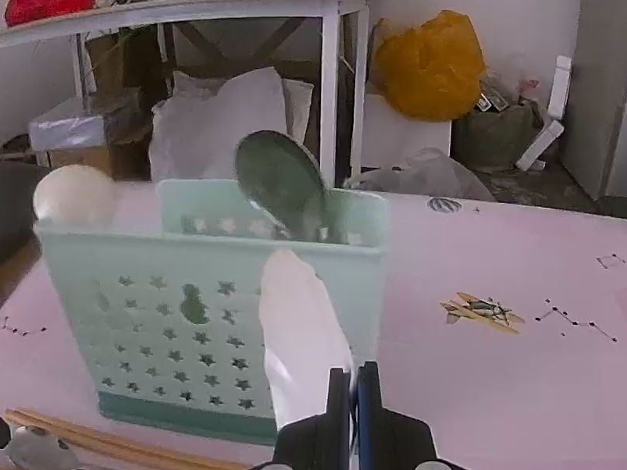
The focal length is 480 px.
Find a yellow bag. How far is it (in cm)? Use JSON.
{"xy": [430, 68], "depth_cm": 158.3}
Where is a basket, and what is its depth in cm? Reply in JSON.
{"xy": [161, 315], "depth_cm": 23.0}
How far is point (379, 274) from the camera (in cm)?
20.7
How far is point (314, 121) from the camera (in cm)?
159.7
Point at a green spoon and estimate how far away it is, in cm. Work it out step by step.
Position in the image: (278, 177)
Opposite edges: (241, 141), (327, 222)
Size in the image = sqrt((327 - 241)^2 + (222 - 141)^2) = 118 px
Real size: about 6.1 cm
Depth = focal length * real size / size in the image = 480 * 6.1 / 118 = 24.8 cm
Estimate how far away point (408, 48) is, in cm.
158.2
